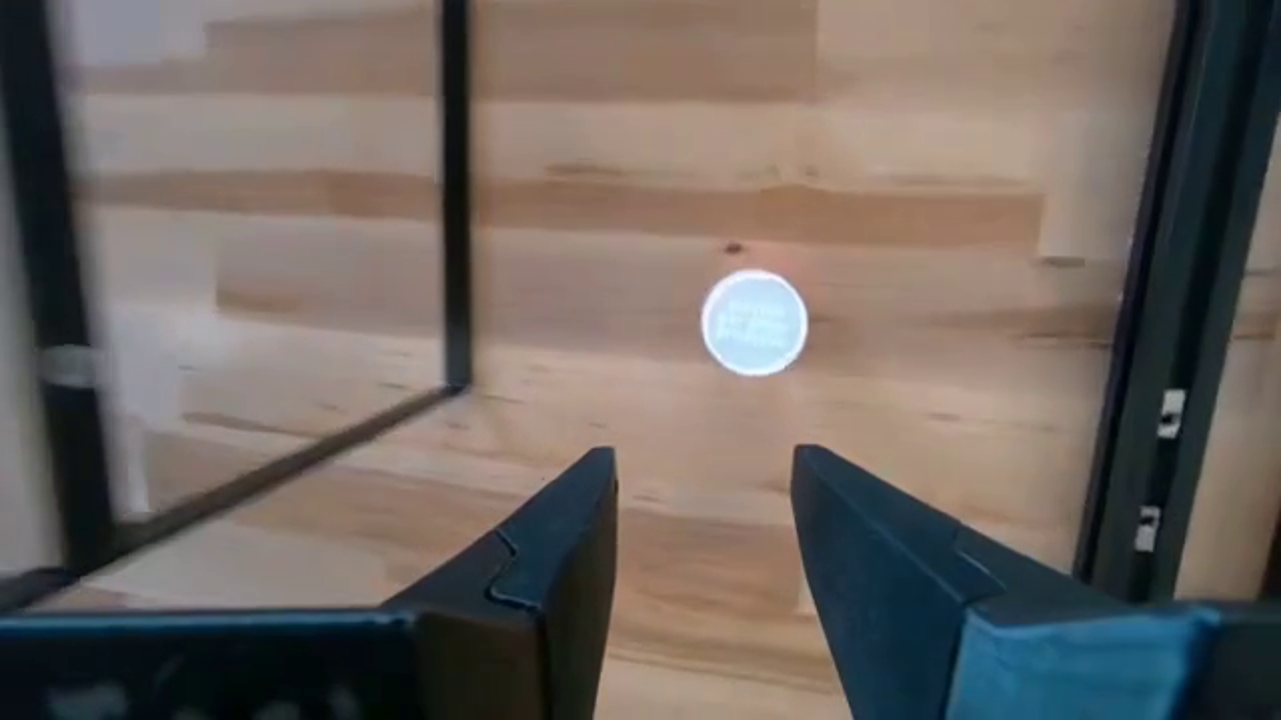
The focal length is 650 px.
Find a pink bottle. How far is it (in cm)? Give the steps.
Pixel: (755, 323)
Edges: (701, 323), (807, 323)
Size in pixels = 807 - 701 = 106 px
True size ≈ 2.7 cm
Depth = focal length * true size / size in pixels = 650 * 2.7 / 106 = 16.6 cm
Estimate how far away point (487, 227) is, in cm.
24.4
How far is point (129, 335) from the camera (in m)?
0.280
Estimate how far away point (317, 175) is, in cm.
25.3
